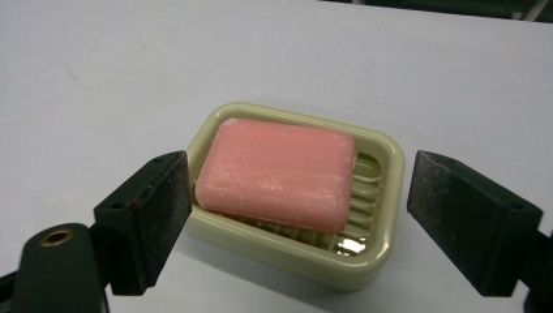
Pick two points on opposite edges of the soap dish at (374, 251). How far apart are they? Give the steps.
True span ≈ 8.9 cm
Opposite edges: (275, 265), (308, 115)
Apparent span = √((308 − 275)² + (265 − 115)²) = 154 px
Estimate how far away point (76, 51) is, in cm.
29.5
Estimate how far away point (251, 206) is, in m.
0.137
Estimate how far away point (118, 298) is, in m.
0.151
